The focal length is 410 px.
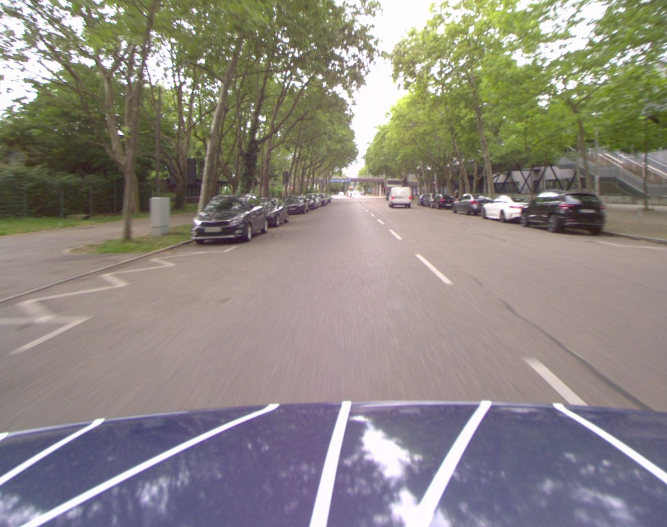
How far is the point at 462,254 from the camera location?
32.6ft

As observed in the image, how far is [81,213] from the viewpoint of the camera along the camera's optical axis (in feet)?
79.1

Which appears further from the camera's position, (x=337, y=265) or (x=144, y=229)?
(x=144, y=229)

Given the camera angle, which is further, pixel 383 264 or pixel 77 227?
pixel 77 227

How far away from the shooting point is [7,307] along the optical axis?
6.92 metres

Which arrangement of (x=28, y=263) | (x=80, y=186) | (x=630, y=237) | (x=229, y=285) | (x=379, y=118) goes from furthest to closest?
(x=379, y=118), (x=80, y=186), (x=630, y=237), (x=28, y=263), (x=229, y=285)

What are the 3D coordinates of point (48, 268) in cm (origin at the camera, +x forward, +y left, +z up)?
(1002, 661, -7)

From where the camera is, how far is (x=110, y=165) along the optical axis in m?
27.1

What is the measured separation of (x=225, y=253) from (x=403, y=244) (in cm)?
515

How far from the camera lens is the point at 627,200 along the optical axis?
35.6 meters

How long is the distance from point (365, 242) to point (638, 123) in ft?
86.8

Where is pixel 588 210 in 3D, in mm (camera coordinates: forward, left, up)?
(14259, -9115, 1903)

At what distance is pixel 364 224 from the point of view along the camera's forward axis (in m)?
18.0

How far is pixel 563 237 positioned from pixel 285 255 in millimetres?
9307

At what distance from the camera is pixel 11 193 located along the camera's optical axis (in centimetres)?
1937

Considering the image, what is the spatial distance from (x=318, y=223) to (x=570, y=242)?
40.1 feet

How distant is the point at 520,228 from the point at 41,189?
23012 millimetres

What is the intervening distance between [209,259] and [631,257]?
10.5 metres

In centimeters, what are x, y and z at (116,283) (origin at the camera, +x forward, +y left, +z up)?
(845, 424, -35)

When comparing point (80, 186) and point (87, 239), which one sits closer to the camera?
point (87, 239)

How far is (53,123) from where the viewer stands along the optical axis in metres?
24.4

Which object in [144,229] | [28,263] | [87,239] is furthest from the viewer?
[144,229]

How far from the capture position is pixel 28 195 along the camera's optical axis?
20.4m
